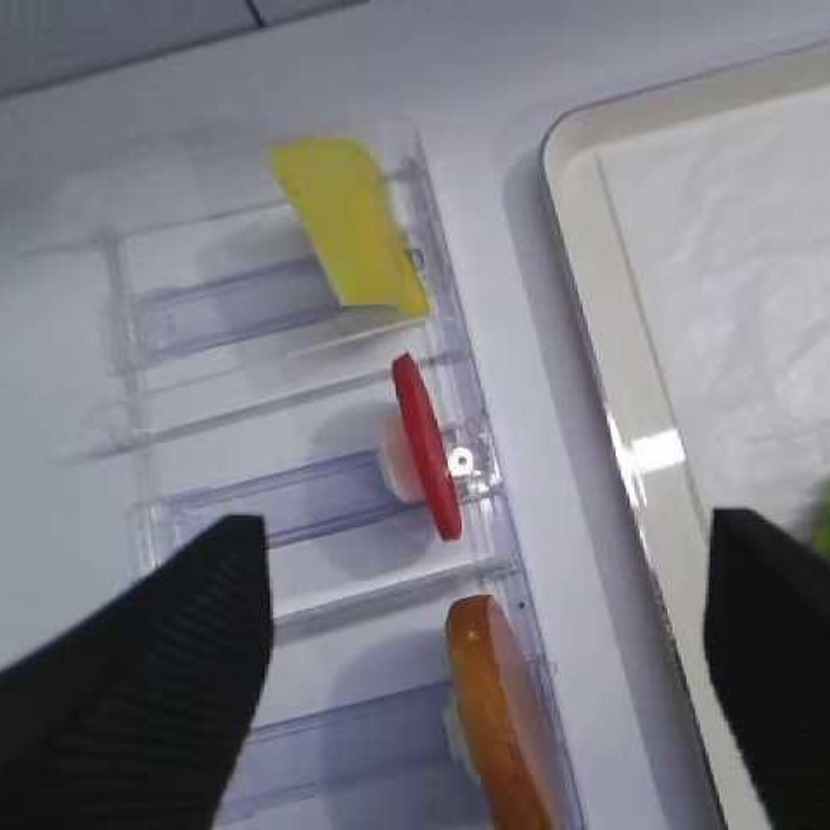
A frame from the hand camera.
<question>whats the distance gripper tips -> the tomato slice at (426,445)</question>
<answer>Around 237 mm</answer>
